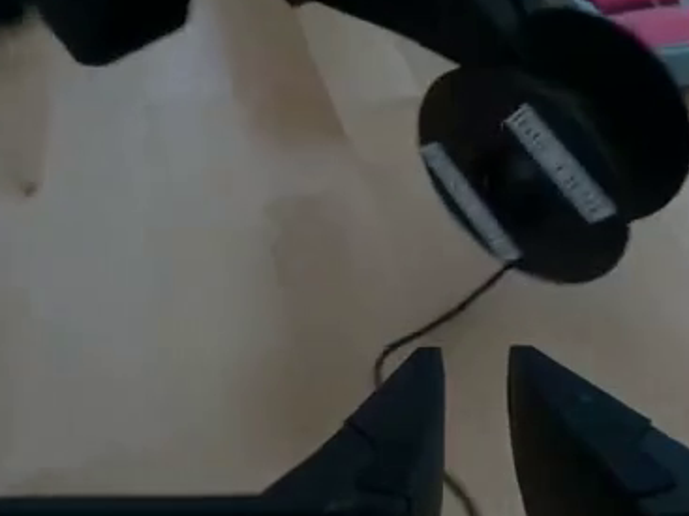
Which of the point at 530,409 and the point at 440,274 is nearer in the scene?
the point at 530,409

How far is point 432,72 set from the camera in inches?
12.04

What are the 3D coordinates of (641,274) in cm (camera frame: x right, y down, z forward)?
(10.6, 0.6, 20.7)

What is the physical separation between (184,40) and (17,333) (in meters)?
0.193

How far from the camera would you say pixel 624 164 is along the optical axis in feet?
0.490

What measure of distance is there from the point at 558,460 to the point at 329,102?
0.246m

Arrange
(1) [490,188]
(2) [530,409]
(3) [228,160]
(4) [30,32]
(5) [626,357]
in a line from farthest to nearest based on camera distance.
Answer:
(4) [30,32]
(3) [228,160]
(5) [626,357]
(1) [490,188]
(2) [530,409]

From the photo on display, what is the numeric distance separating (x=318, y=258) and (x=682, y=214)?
0.143m

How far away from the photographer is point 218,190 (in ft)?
0.850

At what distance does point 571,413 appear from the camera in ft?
0.239

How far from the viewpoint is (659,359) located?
0.184 meters

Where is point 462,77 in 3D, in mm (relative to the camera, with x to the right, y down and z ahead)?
(31, -46, 155)

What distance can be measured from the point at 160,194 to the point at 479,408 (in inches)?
6.23

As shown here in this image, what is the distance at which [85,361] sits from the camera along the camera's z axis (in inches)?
8.18

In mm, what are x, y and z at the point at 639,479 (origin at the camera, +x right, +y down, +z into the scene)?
(29, 22, 57)

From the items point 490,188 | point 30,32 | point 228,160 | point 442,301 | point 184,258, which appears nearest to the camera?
point 490,188

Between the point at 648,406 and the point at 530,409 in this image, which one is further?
the point at 648,406

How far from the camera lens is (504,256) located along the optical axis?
0.177 metres

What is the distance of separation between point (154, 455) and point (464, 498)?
0.090m

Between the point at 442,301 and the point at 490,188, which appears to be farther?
the point at 442,301

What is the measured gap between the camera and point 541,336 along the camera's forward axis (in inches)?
7.68

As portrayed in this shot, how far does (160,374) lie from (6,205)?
117 mm

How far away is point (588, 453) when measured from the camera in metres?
0.064
